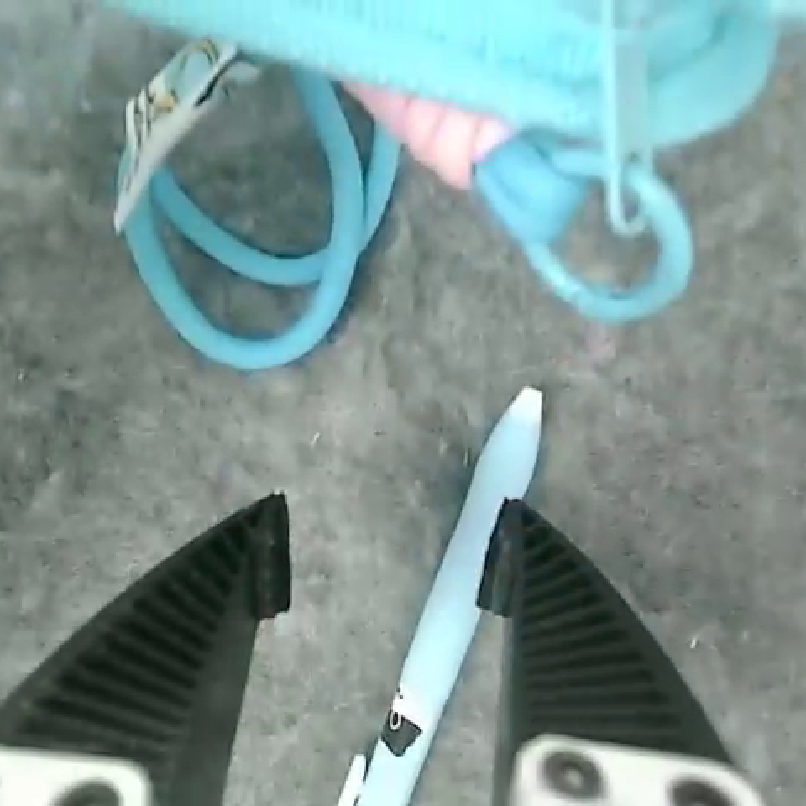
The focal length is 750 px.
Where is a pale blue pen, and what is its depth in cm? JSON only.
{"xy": [383, 779], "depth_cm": 16.2}
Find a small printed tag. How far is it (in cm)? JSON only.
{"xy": [197, 79], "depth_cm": 13.0}
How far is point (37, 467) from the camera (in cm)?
15.9
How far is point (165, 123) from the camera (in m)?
0.130
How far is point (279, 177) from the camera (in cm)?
15.0
